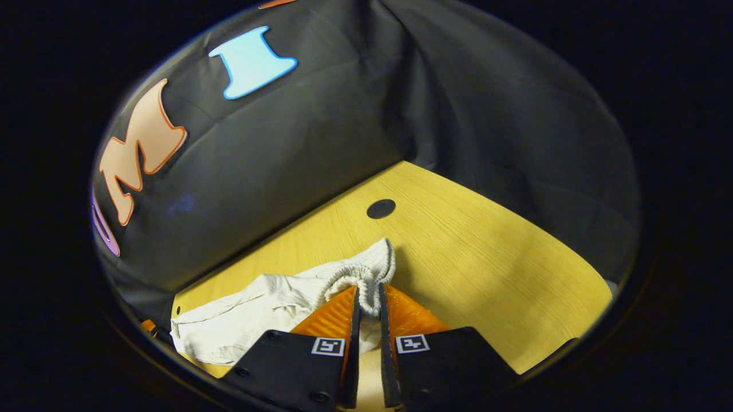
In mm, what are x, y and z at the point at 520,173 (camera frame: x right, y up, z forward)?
(358, 100, 308)

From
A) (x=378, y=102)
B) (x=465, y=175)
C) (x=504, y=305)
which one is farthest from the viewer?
(x=465, y=175)

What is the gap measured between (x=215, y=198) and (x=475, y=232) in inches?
19.61

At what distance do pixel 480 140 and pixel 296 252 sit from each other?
0.493m

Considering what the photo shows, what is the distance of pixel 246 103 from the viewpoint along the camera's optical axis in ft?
0.804

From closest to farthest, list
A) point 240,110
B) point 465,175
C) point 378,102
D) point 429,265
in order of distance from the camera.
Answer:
point 429,265
point 240,110
point 378,102
point 465,175

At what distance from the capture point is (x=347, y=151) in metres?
0.372

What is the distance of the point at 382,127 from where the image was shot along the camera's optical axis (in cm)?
36.9

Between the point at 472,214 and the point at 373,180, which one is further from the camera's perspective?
the point at 373,180

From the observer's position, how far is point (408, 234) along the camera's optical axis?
0.247 meters

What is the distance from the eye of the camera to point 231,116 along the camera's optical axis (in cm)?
24.5

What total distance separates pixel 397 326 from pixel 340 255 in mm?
191

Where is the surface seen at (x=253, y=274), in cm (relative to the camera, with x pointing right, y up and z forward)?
(-22.8, -14.6, 29.6)

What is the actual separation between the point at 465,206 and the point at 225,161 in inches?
18.11

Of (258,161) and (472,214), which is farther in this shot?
(258,161)

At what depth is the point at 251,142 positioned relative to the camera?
0.960 feet

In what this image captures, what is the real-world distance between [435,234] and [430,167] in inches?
11.54

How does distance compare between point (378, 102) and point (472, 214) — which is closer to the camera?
point (472, 214)

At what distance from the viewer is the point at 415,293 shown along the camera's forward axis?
0.175 metres

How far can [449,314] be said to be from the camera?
0.457 ft

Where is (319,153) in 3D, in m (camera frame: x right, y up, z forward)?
(-0.099, 0.134, 0.352)

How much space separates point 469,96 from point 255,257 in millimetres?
638

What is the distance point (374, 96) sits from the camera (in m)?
0.320
